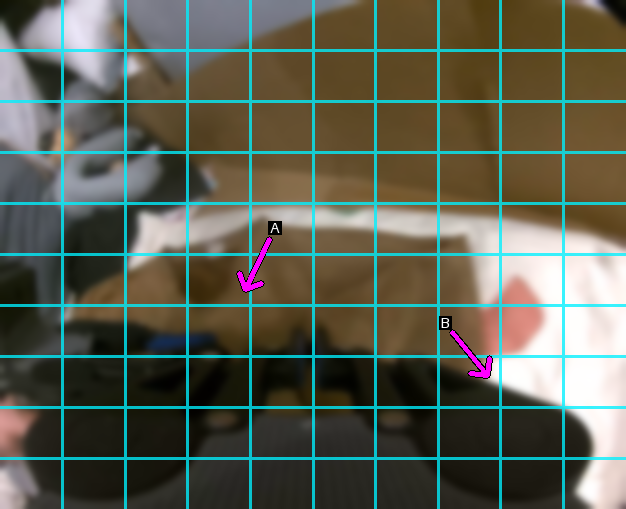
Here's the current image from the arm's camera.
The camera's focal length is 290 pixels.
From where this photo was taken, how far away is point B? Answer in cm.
Roughly 16.7 centimeters.
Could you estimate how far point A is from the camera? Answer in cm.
Roughly 29.0 centimeters.
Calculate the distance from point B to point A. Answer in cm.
Roughly 23.3 centimeters.
